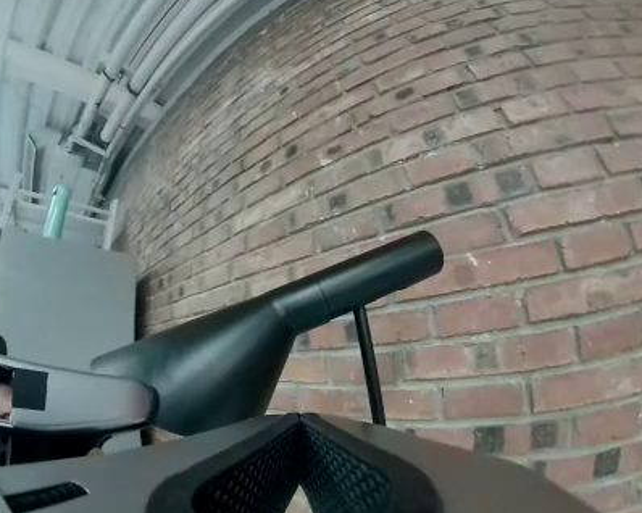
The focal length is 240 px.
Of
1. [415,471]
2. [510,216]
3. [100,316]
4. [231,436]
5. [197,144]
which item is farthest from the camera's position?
[197,144]

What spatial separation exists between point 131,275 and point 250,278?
21.65 inches

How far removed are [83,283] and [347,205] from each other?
810mm

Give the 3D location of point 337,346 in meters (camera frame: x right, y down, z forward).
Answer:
(0.029, 0.145, 0.378)

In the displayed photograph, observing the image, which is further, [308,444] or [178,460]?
[308,444]

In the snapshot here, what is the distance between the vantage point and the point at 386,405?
12.32 inches

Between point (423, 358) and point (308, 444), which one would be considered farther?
point (423, 358)

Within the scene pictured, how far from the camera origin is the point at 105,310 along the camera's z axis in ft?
1.99

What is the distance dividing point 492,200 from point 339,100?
38.1 cm

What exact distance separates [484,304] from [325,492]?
30.5 cm

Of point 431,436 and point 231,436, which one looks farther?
point 431,436

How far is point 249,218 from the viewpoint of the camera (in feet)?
1.84

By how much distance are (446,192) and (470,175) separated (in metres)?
0.05

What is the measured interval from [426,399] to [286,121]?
0.65m

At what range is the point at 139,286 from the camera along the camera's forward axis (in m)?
0.86

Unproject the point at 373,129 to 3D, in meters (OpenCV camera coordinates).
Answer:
(0.100, -0.241, 0.441)

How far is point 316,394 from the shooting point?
1.224 ft

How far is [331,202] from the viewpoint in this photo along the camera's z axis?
451 millimetres

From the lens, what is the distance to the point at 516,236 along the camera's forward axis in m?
0.28

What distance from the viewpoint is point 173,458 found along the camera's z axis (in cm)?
5.6

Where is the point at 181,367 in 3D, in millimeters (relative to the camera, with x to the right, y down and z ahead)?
(-88, 68, 128)

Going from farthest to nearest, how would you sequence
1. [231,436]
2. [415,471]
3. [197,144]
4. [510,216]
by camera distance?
[197,144]
[510,216]
[231,436]
[415,471]

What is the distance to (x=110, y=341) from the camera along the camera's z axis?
58.8cm
